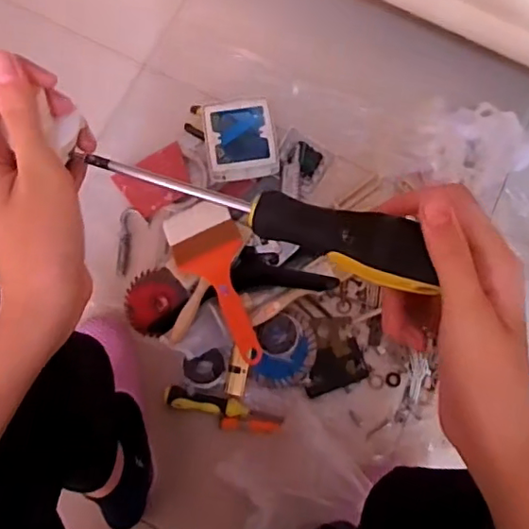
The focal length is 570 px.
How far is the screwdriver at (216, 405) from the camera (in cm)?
78.0
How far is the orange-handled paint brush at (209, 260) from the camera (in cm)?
79.0
